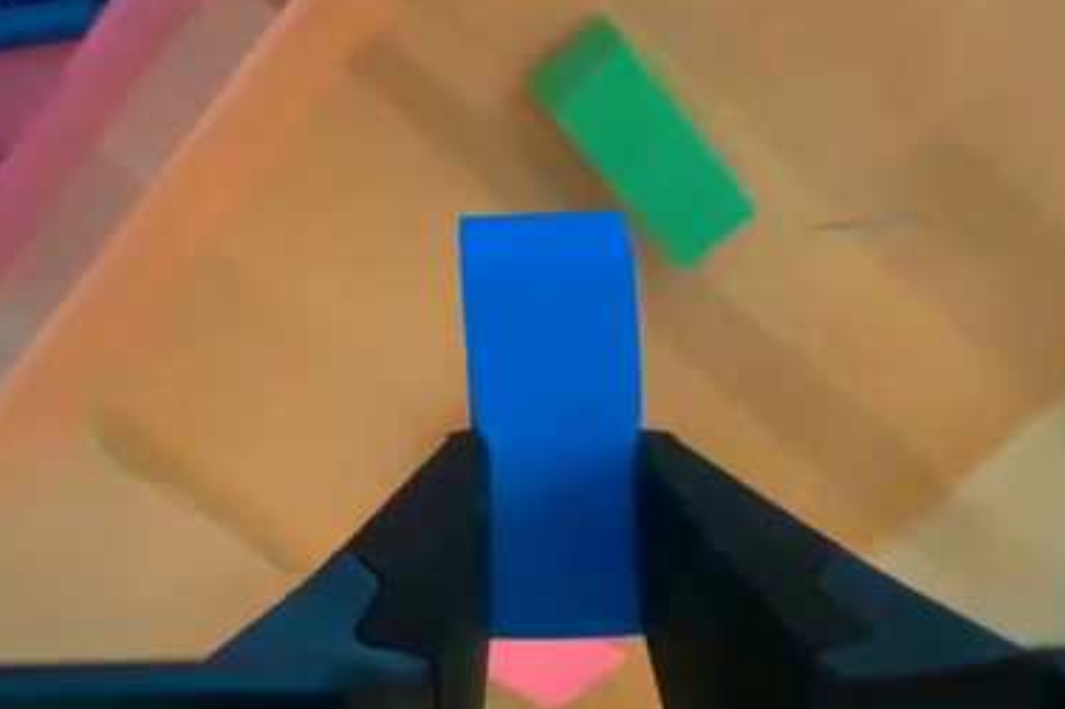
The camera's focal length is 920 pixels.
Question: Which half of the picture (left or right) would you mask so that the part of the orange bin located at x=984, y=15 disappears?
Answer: right

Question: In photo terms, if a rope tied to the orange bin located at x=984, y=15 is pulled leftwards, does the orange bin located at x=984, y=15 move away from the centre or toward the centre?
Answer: toward the centre

